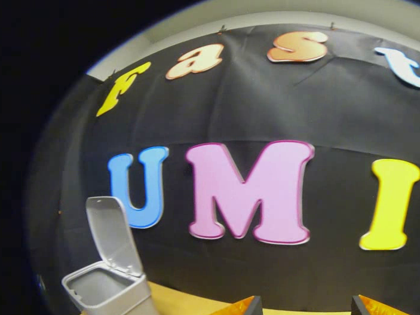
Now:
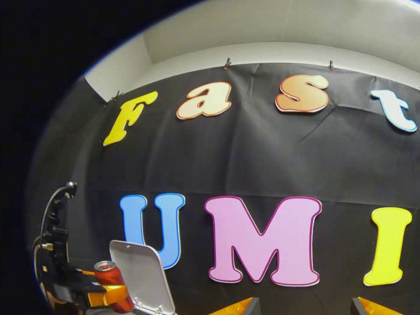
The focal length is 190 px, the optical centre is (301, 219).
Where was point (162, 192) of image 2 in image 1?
[146, 147]
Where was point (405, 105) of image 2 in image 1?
[415, 64]
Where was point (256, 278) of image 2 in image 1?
[238, 234]
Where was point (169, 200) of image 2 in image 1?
[153, 154]
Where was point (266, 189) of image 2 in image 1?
[251, 133]
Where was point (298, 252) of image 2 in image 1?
[284, 203]
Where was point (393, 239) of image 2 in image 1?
[397, 197]
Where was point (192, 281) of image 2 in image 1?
[174, 239]
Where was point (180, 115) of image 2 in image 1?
[169, 76]
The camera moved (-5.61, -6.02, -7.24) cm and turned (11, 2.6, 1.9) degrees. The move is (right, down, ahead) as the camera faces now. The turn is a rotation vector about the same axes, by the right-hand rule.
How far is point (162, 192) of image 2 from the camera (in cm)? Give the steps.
In image 1: (146, 147)
Lens distortion: too large to triangulate
Depth ≈ 52.1 cm
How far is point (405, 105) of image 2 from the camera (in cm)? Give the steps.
In image 1: (415, 64)
Lens distortion: too large to triangulate
Depth ≈ 63.2 cm
